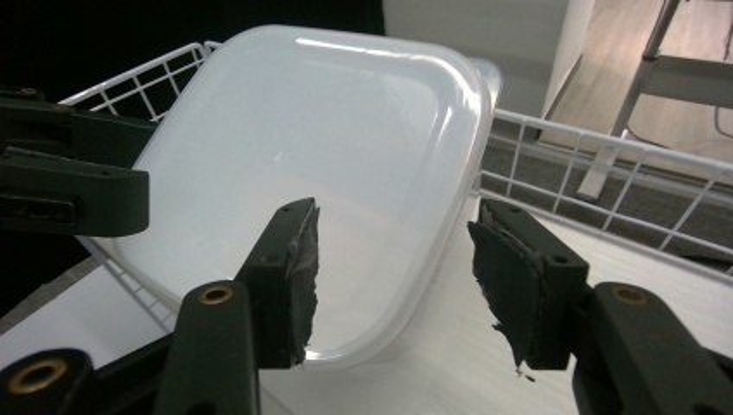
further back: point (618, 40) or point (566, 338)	Point (618, 40)
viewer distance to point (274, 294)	6.9 cm
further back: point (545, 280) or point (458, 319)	Point (458, 319)
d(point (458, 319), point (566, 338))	30.4 cm
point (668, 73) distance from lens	124.7 cm
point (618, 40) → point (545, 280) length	282.4 cm
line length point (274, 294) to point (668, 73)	163.0 cm
